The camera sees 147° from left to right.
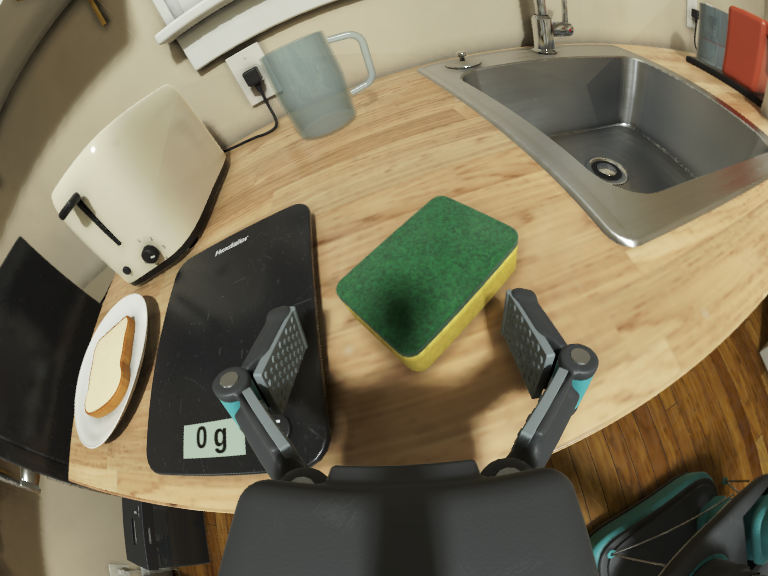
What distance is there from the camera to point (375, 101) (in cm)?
40.4

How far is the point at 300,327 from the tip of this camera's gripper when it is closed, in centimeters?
4.7

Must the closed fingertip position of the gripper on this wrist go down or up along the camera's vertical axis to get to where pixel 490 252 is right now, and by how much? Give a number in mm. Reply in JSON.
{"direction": "up", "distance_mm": 34}

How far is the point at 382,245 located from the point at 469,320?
6.7cm

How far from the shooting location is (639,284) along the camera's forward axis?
0.142 metres

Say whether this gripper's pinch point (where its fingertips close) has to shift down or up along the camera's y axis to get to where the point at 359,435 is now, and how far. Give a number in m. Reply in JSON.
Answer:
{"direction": "down", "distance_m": 0.066}

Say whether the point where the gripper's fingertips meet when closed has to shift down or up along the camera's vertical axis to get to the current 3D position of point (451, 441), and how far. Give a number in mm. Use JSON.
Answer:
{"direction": "down", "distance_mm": 62}

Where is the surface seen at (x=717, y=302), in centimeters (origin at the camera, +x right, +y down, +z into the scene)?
(22.5, 1.0, 11.1)

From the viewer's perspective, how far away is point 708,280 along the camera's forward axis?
0.120m

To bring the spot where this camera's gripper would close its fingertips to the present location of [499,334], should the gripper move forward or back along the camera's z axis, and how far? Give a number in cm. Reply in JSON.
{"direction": "forward", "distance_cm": 2.3}

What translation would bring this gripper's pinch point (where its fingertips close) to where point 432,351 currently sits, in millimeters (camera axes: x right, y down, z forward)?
(17, 18, 13)

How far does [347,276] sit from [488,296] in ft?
0.268

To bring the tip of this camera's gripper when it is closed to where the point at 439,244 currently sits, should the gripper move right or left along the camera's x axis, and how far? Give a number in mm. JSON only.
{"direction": "right", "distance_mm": 23}

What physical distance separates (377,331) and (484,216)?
0.091 metres

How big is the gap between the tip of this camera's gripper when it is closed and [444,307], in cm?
2.3

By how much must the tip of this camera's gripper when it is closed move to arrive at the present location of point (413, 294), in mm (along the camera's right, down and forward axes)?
(7, -11, 16)

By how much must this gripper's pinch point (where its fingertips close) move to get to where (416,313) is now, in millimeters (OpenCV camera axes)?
(8, -2, 10)

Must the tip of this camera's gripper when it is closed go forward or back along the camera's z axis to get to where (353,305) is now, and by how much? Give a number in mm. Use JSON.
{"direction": "forward", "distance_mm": 23}

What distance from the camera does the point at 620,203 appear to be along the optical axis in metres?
0.175

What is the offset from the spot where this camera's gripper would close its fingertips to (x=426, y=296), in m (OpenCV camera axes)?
(0.013, -0.010, 0.013)
